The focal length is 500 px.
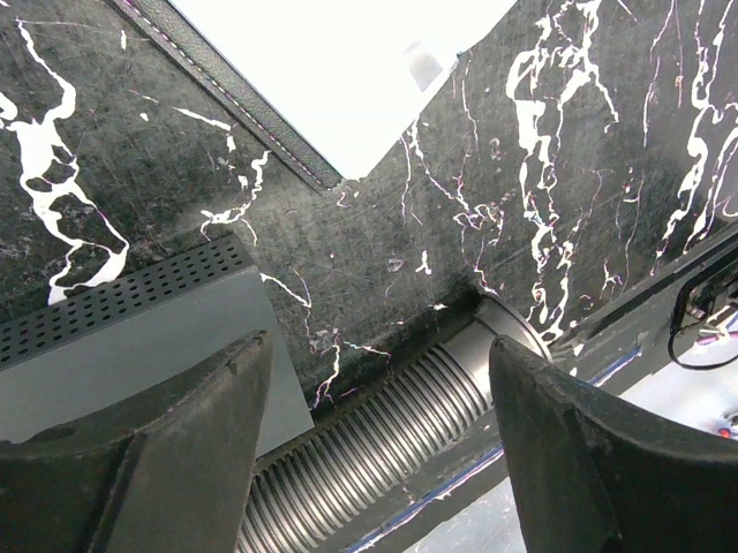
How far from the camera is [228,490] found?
0.11 m

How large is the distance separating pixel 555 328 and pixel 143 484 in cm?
33.0

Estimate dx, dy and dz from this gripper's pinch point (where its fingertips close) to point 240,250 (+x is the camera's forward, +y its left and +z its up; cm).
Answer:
(3.3, 4.9, 2.9)

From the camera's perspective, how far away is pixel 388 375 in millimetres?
286

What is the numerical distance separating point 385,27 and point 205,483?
145 mm

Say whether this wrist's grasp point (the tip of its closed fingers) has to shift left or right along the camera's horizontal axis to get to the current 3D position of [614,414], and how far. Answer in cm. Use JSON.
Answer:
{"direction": "right", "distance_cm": 3.9}

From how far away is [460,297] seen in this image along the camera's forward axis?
0.28 metres

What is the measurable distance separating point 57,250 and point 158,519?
12.1cm

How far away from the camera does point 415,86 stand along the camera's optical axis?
18.1 centimetres

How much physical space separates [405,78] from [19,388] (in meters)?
0.16

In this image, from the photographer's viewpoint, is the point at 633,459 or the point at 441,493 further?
the point at 441,493

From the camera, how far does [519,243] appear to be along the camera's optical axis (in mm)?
284

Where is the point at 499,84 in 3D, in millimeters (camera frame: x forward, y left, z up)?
(218, -58, 85)

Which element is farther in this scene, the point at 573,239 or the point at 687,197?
the point at 687,197

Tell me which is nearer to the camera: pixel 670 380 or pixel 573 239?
pixel 573 239

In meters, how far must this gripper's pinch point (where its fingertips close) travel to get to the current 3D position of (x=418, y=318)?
0.13

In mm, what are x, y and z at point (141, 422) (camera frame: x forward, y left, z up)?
(82, 37, -24)

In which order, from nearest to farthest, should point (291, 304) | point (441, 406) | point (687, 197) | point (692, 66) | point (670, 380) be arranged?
point (291, 304) < point (441, 406) < point (692, 66) < point (687, 197) < point (670, 380)

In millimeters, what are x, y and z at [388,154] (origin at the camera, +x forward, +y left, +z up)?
(209, -8, 51)

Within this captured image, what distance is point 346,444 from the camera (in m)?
0.25

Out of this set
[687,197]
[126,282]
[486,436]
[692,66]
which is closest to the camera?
[126,282]

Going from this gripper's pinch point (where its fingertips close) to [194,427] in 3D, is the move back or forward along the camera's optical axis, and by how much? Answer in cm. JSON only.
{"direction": "back", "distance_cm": 5.8}

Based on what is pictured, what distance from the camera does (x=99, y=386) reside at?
0.557ft

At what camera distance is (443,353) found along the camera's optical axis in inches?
10.36

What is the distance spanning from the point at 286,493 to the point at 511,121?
0.682 ft

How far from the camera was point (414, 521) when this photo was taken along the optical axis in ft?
1.32

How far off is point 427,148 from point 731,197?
318mm
